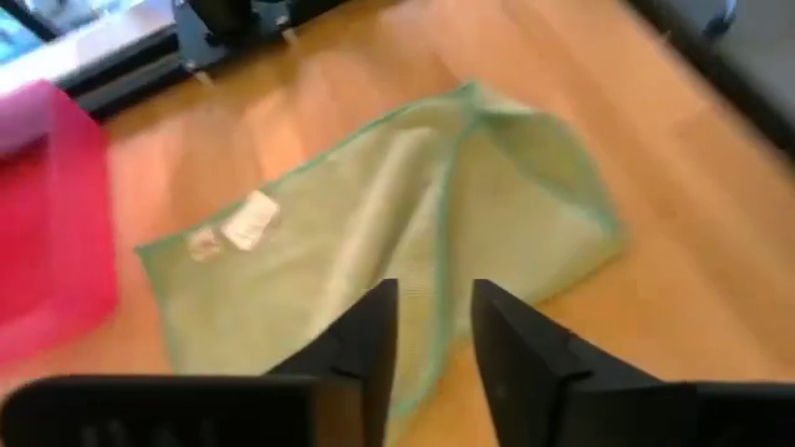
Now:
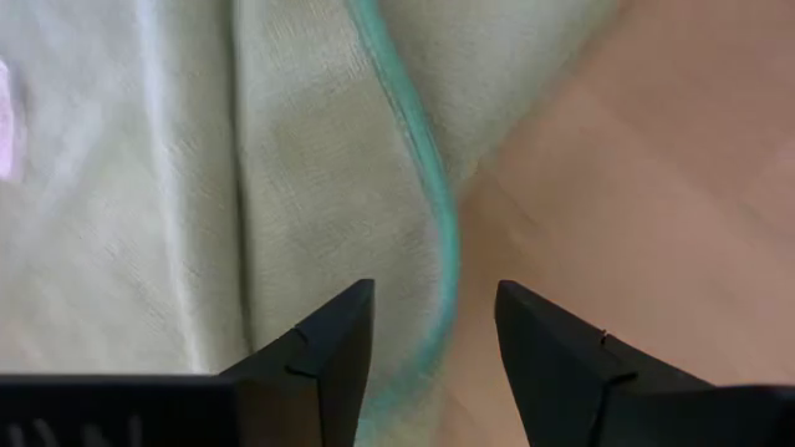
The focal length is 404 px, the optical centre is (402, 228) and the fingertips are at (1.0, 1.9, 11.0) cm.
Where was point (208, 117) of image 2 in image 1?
[364, 271]
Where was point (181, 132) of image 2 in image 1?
[349, 276]
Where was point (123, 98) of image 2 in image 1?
[325, 247]
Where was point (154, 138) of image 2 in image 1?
[336, 272]
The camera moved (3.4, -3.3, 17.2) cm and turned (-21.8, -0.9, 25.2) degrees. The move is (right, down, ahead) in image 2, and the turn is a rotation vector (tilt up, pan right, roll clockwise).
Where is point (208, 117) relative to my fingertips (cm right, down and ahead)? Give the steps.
In image 1: (364, 271)
Lens distortion: small
With the camera's turn undone = (364, 271) rotated by (21.8, 0.9, -25.2) degrees = (358, 131)
Parallax in x = 358 - 208 = 150 px
Pixels from centre = 358 - 402 = -44 px
Depth = (focal length * move right - pixels from centre * move ahead) / parallax = (404 * 3.4 - (-44) * 17.2) / 150 = (1373.6 - (-756.8)) / 150 = 2130.4 / 150 = 14.2 cm
Right of the camera = (x - centre x) * depth / focal length = (208 - 402) * 14.2 / 404 = -6.8 cm
Down from the camera = (y - centre y) * depth / focal length = (117 - 228) * 14.2 / 404 = -3.9 cm
Offset = (right, down, depth) - fingertips = (-6.8, -3.9, 14.2) - (1.0, 1.9, 11.0) = (-7.8, -5.8, 3.2) cm
Would the fingertips close on that exact spot? no
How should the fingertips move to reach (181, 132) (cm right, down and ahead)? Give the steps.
In image 1: (349, 276)
Lens distortion: small
With the camera's turn undone = (349, 276) rotated by (21.8, 0.9, -25.2) degrees = (346, 142)
Parallax in x = 346 - 181 = 165 px
Pixels from centre = 346 - 402 = -56 px
Depth = (focal length * move right - pixels from centre * move ahead) / parallax = (404 * 3.4 - (-56) * 17.2) / 165 = (1373.6 - (-963.2)) / 165 = 2336.8 / 165 = 14.2 cm
Right of the camera = (x - centre x) * depth / focal length = (181 - 402) * 14.2 / 404 = -7.8 cm
Down from the camera = (y - centre y) * depth / focal length = (132 - 228) * 14.2 / 404 = -3.4 cm
Offset = (right, down, depth) - fingertips = (-7.8, -3.4, 14.2) - (1.0, 1.9, 11.0) = (-8.8, -5.3, 3.2) cm
Would the fingertips close on that exact spot? no
